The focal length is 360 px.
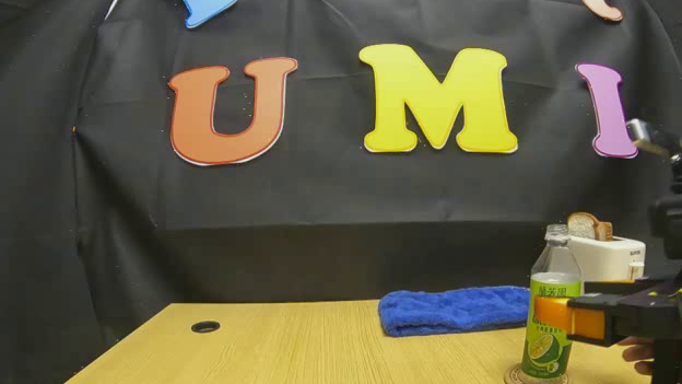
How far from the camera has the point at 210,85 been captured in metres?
0.74

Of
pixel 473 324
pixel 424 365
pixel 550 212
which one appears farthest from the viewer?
pixel 550 212

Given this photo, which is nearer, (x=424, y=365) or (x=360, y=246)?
(x=424, y=365)

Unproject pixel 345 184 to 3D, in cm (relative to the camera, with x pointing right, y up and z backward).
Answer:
(1.0, 1.8, -69.1)

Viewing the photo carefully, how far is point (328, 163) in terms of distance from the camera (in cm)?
69.9

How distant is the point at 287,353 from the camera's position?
0.43 meters

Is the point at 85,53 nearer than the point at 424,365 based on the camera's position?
No

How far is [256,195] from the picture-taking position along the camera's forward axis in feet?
2.27

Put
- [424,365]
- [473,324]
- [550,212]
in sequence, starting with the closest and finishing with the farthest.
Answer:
[424,365] < [473,324] < [550,212]

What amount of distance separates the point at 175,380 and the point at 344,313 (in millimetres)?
338

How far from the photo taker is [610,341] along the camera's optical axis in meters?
0.19

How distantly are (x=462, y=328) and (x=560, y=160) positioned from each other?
48.9cm

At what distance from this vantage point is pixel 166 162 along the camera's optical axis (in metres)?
0.71

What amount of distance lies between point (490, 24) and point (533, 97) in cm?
24.1

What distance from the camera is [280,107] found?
0.73 meters

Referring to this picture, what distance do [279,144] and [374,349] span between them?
1.585 ft

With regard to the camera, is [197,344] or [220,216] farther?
[220,216]

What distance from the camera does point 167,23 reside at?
75.0 centimetres

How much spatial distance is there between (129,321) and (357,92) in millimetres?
786

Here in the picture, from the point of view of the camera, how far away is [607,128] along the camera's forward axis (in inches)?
26.07

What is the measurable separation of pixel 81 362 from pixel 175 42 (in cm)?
90.3

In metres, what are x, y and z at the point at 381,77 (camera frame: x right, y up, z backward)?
(0.087, 0.288, -0.723)

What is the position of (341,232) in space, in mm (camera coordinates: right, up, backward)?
(1, -89, -675)
